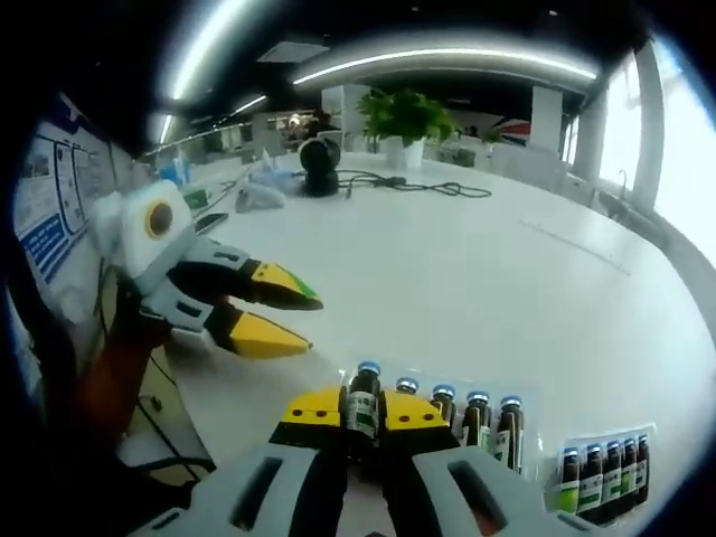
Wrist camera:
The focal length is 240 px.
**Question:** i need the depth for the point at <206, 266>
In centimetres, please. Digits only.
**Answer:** 15.4

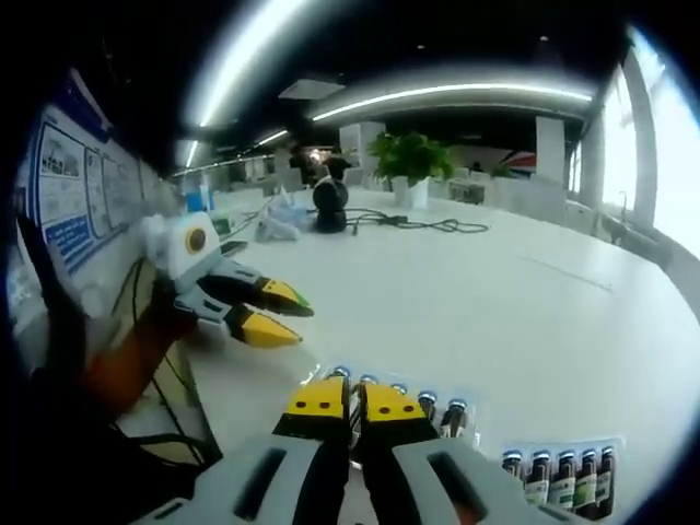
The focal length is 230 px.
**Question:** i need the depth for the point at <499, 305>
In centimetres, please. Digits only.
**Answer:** 27.7

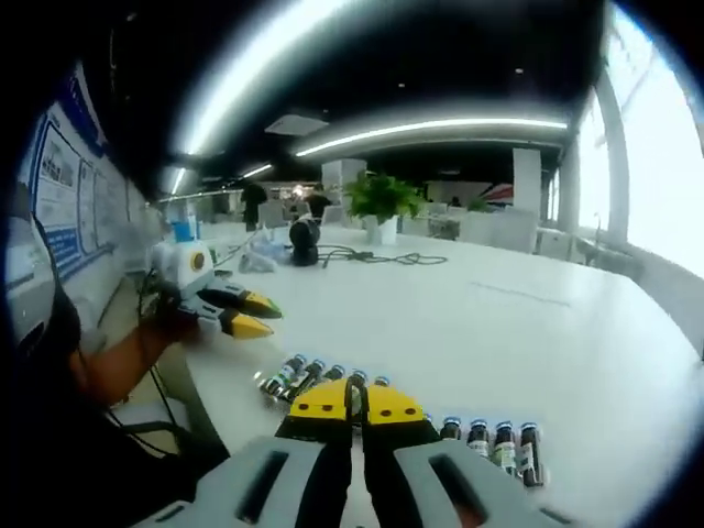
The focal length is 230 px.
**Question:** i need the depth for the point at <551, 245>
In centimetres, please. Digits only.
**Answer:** 207.4

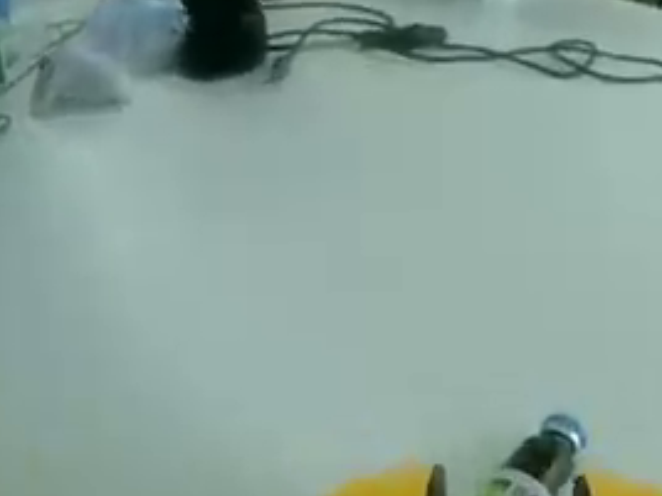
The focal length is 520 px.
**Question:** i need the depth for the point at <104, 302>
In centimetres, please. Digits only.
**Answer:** 22.8

